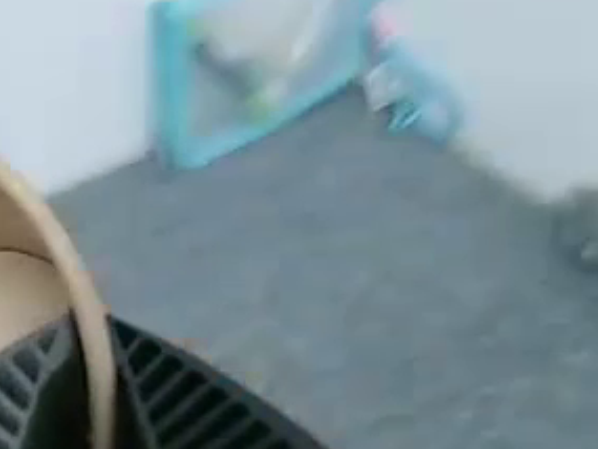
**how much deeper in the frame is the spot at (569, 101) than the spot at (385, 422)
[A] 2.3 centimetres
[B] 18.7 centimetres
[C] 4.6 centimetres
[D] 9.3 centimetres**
[B] 18.7 centimetres

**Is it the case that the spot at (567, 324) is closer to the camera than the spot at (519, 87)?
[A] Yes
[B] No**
[A] Yes

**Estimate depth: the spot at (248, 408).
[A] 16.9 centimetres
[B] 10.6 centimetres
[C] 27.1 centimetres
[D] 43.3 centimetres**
[B] 10.6 centimetres

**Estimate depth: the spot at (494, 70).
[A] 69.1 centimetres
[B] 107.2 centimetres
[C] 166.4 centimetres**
[A] 69.1 centimetres

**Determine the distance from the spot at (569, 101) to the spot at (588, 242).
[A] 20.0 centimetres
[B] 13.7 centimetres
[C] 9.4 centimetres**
[C] 9.4 centimetres

